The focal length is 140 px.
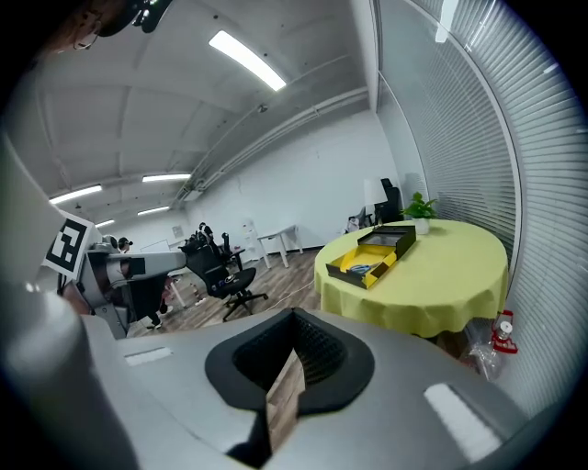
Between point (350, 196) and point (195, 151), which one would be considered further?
point (195, 151)

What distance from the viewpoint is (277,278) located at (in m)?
2.38

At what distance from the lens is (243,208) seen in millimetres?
4058

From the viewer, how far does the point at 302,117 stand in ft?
7.11

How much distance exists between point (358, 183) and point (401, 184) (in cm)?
79.6

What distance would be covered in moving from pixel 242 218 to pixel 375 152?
3.89m

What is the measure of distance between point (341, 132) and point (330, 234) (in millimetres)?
2192

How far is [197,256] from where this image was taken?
1628mm

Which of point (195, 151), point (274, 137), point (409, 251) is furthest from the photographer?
point (195, 151)

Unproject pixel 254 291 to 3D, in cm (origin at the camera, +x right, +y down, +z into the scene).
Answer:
(-65.2, 89.1, 213.8)

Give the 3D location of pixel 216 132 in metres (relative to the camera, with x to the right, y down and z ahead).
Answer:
(-2.048, -2.764, 2.871)

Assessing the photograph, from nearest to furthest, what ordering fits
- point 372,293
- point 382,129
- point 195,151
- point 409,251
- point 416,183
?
point 372,293 < point 409,251 < point 416,183 < point 382,129 < point 195,151

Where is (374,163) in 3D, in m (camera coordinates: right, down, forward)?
(1.525, -1.392, 2.241)

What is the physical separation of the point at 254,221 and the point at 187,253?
8.280 feet

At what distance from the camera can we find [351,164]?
2.45m

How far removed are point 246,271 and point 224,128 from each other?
3.62 meters

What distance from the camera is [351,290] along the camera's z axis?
0.43m

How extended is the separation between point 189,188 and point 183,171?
0.65 metres

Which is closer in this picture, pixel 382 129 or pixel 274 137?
pixel 382 129

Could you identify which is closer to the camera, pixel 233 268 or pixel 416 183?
pixel 416 183

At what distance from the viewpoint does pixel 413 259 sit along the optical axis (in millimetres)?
450

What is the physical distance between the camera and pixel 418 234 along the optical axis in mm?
638

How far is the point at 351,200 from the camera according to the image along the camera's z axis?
2.66 metres
